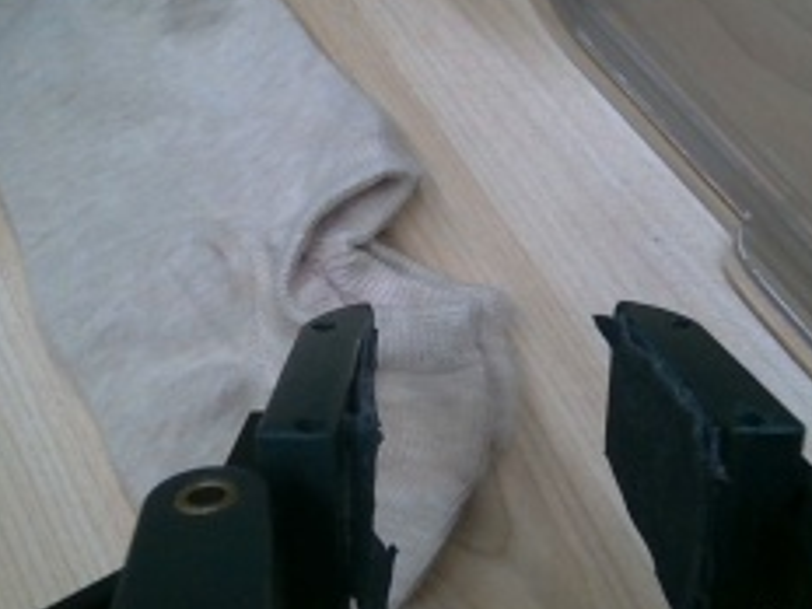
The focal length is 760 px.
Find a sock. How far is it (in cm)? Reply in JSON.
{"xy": [204, 173], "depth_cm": 17.8}
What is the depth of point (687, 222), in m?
0.16
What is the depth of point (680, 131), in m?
0.17
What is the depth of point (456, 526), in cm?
14.9
